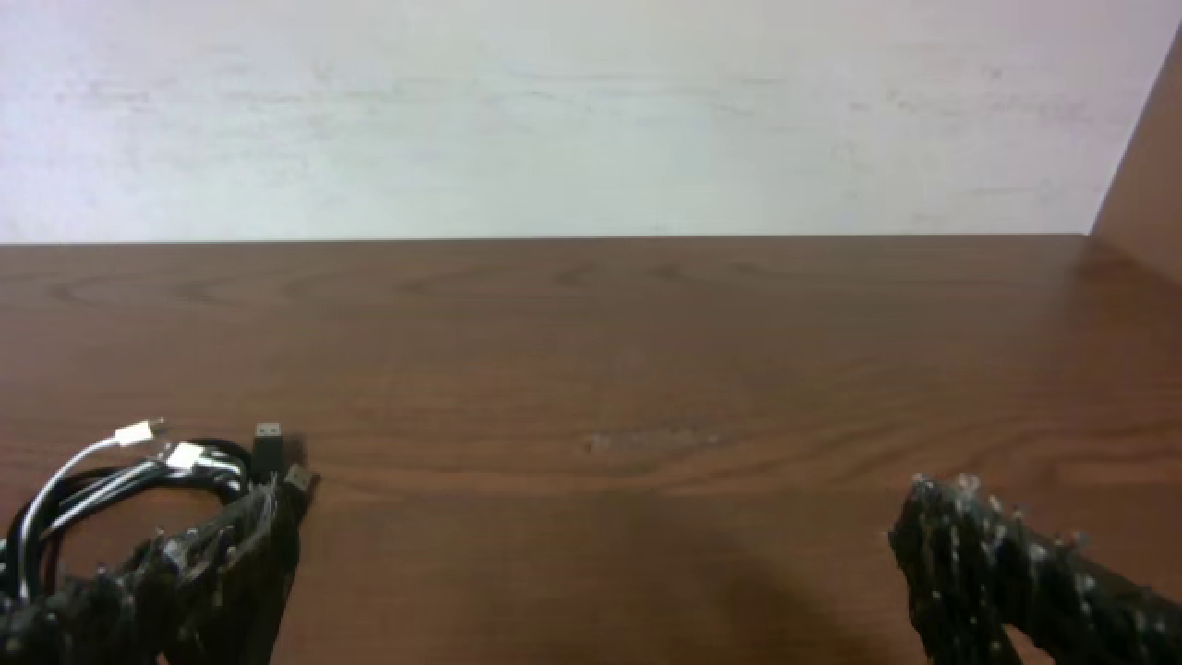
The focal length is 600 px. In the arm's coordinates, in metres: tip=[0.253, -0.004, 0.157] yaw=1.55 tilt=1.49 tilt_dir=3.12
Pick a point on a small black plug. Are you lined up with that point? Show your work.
Small black plug: pixel (272, 446)
Where the gripper would land if lowered straight down: below the image
Offset right in the image ≈ -0.174 m
Offset up in the image ≈ 0.185 m
Image right, in the arm's axes = (cos(yaw), sin(yaw)) = (cos(1.55), sin(1.55)) = (0.021, 1.000)
Image up, in the arm's axes = (-sin(yaw), cos(yaw)) = (-1.000, 0.021)
Move = offset right × image right + offset up × image up = -0.174 × (0.021, 1.000) + 0.185 × (-1.000, 0.021) = (-0.189, -0.170) m
Target = tip + move = (0.253, -0.004) + (-0.189, -0.170) = (0.064, -0.174) m
Distance to move = √((-0.189)² + (-0.170)²) = 0.254 m
Lined up (within 0.02 m)? 0.254 ≥ 0.02, so no
